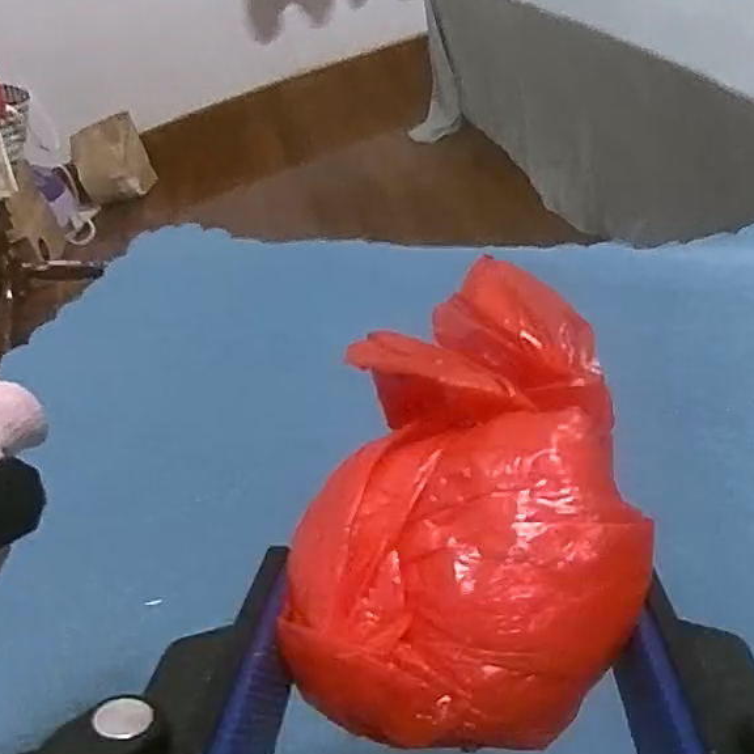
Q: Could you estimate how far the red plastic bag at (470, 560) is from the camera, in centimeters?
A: 10.5 centimeters
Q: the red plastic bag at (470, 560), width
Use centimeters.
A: 4.9 centimeters
